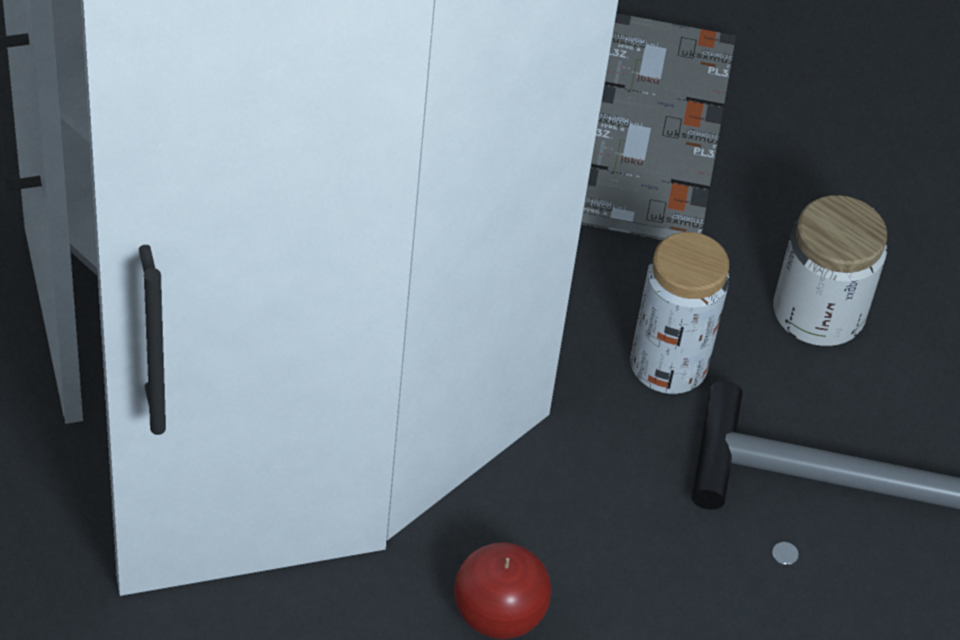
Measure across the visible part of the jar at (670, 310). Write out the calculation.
Real size ≈ 6.3 cm
Edge pixels: (641, 304), (719, 320)
Size in pixels = √((719 - 641)² + (320 - 304)²) = 80 px
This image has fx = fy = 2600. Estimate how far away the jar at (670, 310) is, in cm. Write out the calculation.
Distance from the camera = focal length · real size / size in pixels = 2600 · 6.3 / 80 = 204.8 cm
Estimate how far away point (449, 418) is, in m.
1.97
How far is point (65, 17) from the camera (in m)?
2.03
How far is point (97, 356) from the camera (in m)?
2.12
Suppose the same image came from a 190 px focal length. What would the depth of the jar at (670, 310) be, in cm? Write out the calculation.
Distance from the camera = focal length · real size / size in pixels = 190 · 6.3 / 80 = 15.0 cm
